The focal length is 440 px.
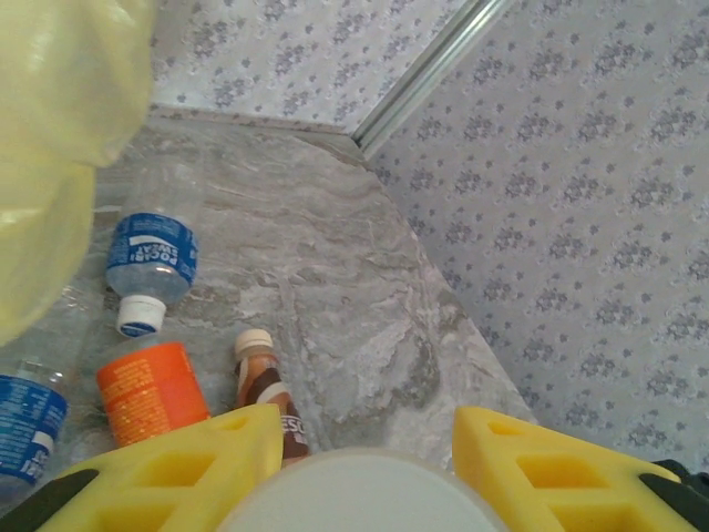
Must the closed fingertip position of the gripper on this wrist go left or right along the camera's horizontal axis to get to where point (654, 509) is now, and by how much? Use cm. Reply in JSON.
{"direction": "right", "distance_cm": 3.6}

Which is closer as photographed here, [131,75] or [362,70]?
[131,75]

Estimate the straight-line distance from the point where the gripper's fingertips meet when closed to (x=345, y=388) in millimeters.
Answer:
367

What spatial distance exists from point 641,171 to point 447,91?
1.035 feet

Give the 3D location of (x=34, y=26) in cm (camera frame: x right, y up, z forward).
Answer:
(-6.4, 4.8, 8.5)

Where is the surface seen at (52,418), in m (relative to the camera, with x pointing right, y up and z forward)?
(-0.170, -0.084, 0.237)

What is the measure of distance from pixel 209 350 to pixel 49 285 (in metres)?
0.235

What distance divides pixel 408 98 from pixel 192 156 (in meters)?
0.401

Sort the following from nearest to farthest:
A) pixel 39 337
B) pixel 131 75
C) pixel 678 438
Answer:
pixel 131 75
pixel 39 337
pixel 678 438

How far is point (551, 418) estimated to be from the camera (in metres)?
0.694

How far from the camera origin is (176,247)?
338mm

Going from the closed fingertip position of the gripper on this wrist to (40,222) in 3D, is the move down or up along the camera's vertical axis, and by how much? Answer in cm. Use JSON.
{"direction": "up", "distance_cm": 4.9}

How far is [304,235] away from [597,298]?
17.02 inches

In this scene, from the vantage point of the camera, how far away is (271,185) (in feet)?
1.809

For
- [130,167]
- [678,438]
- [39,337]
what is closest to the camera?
[39,337]

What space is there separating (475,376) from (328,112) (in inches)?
18.25

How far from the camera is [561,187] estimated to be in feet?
2.079

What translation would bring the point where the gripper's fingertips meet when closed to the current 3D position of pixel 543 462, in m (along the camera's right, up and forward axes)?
(0.028, 0.003, -0.023)

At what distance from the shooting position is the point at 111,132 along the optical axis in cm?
14.9

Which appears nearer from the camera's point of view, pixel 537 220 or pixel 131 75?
pixel 131 75

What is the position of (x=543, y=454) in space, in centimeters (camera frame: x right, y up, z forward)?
(2.9, -3.0, 6.9)

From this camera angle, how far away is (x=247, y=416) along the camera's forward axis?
0.272 feet

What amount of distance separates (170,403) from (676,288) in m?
0.616

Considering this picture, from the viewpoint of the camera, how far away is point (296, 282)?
19.18 inches

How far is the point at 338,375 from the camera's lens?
452mm

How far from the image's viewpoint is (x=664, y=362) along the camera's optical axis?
1.934 feet

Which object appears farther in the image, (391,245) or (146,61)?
(391,245)
